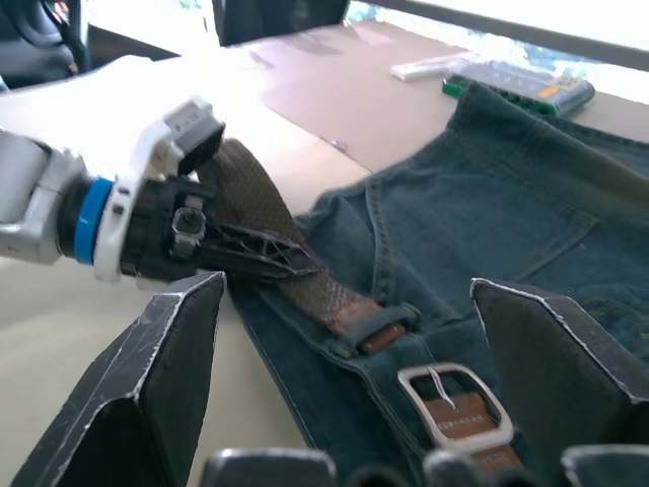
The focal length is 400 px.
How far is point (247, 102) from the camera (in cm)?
47.7
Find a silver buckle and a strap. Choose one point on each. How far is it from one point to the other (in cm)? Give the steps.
Silver buckle: at (481, 441), depth: about 15.9 cm
Strap: at (248, 200), depth: about 25.0 cm
Difference in the image plane: about 15.4 cm
Depth difference = 25.0 - 15.9 = 9.1 cm
Straight-line distance = sqrt(difference in the image plane^2 + depth difference^2) = sqrt(15.4^2 + 9.1^2) = 17.9 cm
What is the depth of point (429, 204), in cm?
32.3
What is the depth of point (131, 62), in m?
0.584
